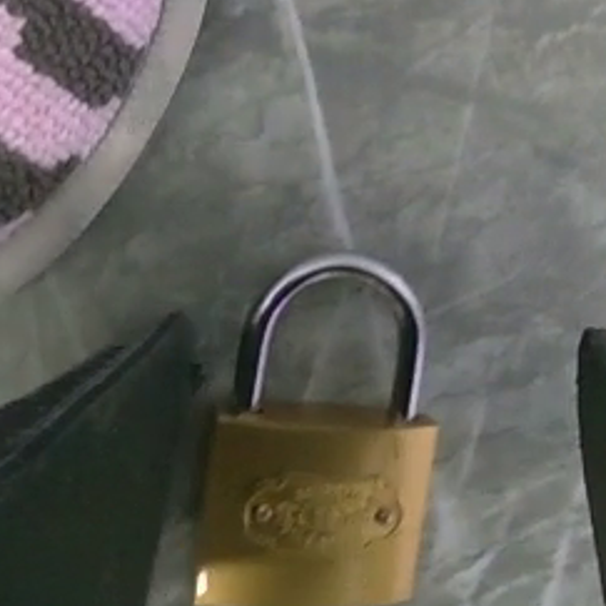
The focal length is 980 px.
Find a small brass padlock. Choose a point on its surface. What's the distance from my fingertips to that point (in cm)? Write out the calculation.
Where the fingertips would meet: at (381, 347), depth ≈ 14.9 cm
Small brass padlock: at (315, 487), depth ≈ 15.4 cm
Forward = object depth - fingertip depth = 15.4 - 14.9 = 0.5 cm
Right of the fingertips ≈ -1.1 cm
Down from the fingertips ≈ 2.3 cm
Distance = √(forward² + right² + down²) = √(0.5² + (-1.1)² + 2.3²) = 2.6 cm
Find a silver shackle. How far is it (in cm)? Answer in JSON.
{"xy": [360, 268], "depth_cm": 16.2}
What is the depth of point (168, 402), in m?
0.139
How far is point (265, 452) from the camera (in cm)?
15.1
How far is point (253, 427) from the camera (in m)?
0.151
